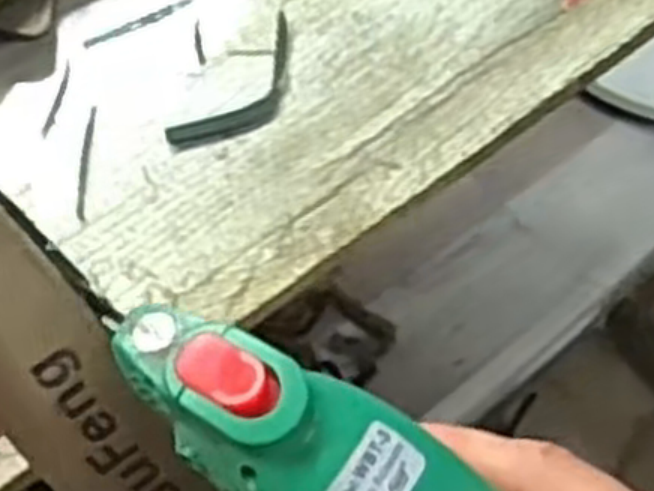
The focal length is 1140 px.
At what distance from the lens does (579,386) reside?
2.809 feet

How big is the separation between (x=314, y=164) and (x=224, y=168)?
3.6 centimetres

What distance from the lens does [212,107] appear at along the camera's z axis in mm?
458

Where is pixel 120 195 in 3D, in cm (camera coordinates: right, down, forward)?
(-7.9, -1.9, 43.3)

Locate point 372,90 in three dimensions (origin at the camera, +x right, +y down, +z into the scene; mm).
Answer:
(19, -64, 472)

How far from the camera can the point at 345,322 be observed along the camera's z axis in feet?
3.35

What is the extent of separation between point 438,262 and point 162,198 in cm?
65.4

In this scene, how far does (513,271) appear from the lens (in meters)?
1.06

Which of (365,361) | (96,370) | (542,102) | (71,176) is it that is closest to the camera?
(96,370)

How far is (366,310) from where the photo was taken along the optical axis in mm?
1030

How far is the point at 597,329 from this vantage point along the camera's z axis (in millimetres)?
921

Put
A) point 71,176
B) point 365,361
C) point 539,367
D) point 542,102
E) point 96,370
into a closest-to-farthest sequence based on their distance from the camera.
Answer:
point 96,370 → point 71,176 → point 542,102 → point 539,367 → point 365,361

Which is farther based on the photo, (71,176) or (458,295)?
(458,295)

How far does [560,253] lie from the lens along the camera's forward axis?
107.2 centimetres

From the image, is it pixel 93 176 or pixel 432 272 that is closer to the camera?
pixel 93 176

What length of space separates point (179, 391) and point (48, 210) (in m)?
0.19

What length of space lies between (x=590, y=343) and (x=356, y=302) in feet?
0.71

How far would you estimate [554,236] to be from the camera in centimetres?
110.3

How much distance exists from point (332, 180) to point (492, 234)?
668 mm

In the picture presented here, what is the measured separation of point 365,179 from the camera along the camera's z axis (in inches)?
17.72

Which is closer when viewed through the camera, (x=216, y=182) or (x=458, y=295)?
(x=216, y=182)

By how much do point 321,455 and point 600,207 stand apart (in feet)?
2.99

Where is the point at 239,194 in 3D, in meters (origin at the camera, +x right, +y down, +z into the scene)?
(-0.034, -0.020, 0.440)
